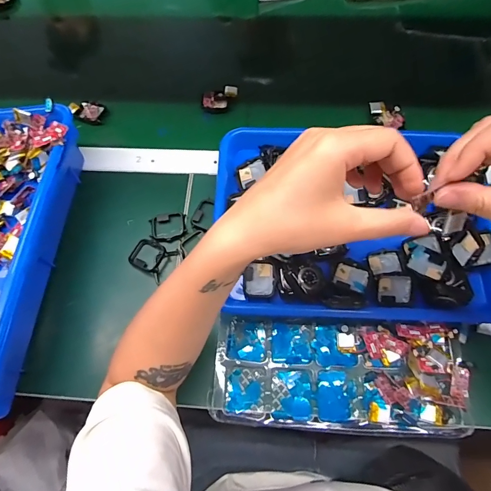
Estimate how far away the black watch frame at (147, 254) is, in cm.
43.9
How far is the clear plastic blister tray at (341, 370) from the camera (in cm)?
37.3
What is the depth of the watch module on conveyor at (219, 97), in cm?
54.0
